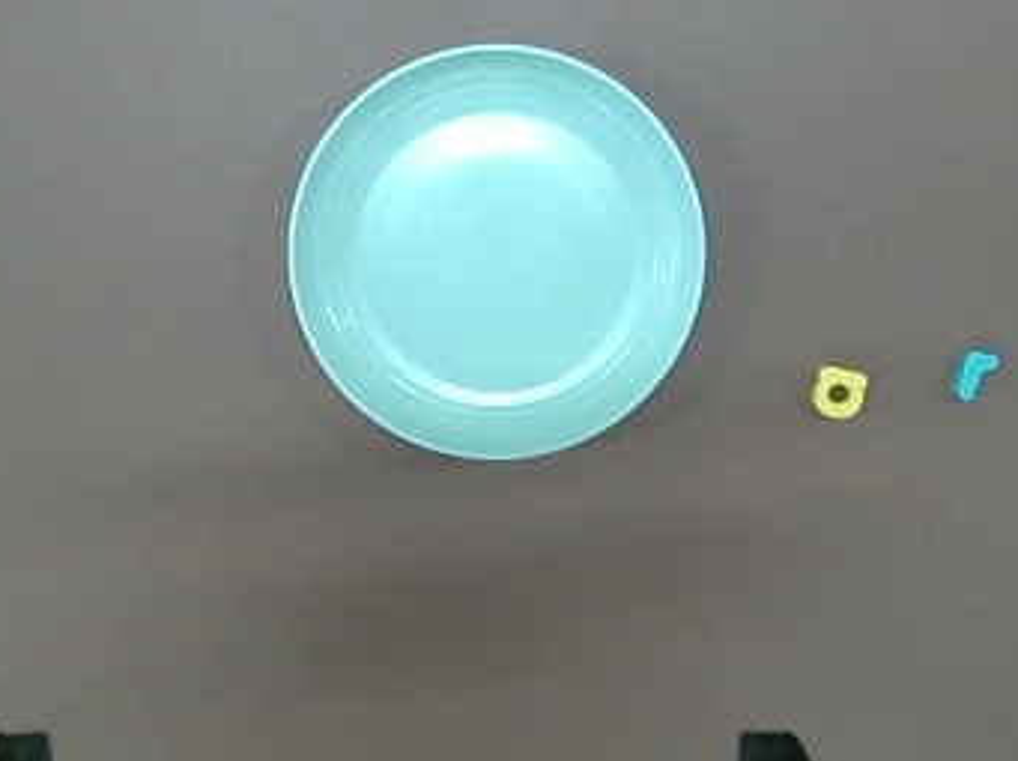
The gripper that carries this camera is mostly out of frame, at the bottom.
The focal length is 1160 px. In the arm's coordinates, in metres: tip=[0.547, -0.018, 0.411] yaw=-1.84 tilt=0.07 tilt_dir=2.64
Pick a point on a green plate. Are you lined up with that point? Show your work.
Green plate: pixel (500, 240)
Going straight down, the gripper lands at: (464, 321)
Offset right in the picture ≈ 0.018 m
Offset up in the picture ≈ 0.039 m
Picture right, in the arm's axes = (cos(yaw), sin(yaw)) = (cos(-1.84), sin(-1.84)) = (-0.266, -0.964)
Picture up, in the arm's axes = (-sin(yaw), cos(yaw)) = (0.964, -0.266)
Move = offset right · picture right + offset up · picture up = 0.018 · (-0.266, -0.964) + 0.039 · (0.964, -0.266) = (0.033, -0.028) m
Target = tip + move = (0.547, -0.018) + (0.033, -0.028) = (0.580, -0.046) m
Distance to move = √(0.033² + (-0.028)²) = 0.043 m
Lined up (within 0.02 m)? 0.043 ≥ 0.02, so no
